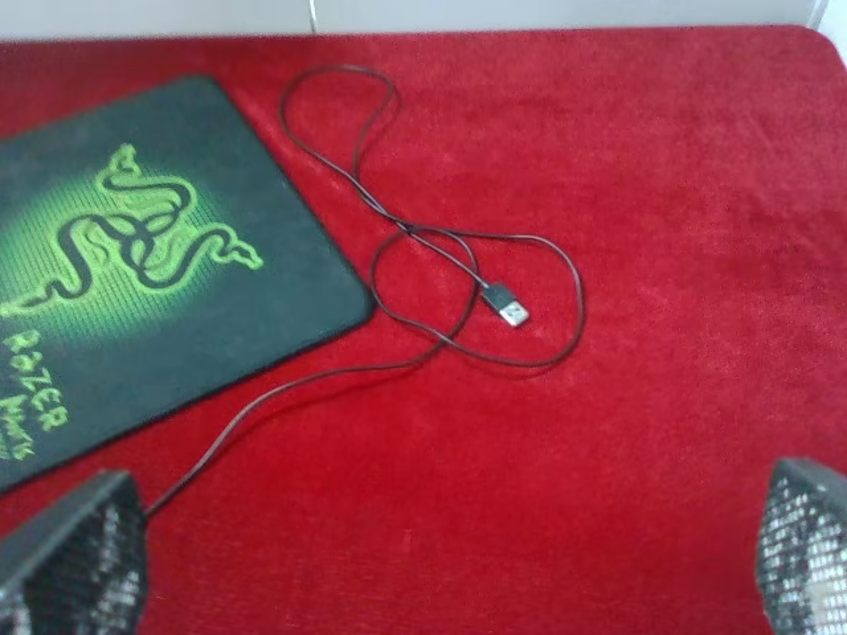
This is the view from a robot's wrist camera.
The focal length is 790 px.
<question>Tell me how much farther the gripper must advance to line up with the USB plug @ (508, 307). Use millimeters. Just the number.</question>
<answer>339</answer>
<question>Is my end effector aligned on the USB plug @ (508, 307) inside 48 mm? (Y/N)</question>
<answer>N</answer>
